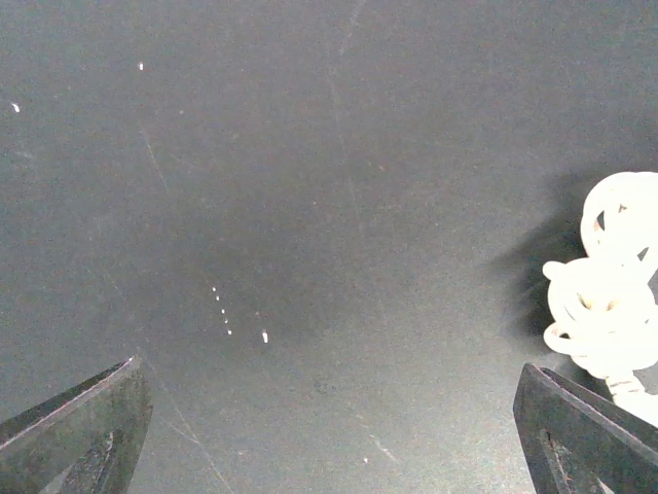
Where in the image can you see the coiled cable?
(607, 298)

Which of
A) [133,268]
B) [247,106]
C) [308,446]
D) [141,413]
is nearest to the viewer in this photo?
[141,413]

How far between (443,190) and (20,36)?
1.020 ft

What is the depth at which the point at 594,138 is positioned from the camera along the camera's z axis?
0.867 feet

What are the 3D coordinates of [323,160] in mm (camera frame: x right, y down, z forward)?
(-4, -57, 257)

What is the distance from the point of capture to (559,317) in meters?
0.20

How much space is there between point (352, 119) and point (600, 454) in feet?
0.77

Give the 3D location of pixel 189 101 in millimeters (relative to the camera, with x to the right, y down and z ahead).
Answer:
(-94, -99, 268)

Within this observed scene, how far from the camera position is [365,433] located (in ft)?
0.71

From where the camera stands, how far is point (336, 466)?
0.21 meters

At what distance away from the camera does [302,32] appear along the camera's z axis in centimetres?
28.3

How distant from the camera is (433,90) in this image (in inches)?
10.71

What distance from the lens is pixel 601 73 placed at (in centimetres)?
27.8

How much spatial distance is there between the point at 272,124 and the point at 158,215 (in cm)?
9.3

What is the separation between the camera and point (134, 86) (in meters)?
0.27

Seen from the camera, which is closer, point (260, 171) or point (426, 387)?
point (426, 387)

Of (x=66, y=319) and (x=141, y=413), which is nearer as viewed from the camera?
(x=141, y=413)

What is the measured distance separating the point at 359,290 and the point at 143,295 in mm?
126
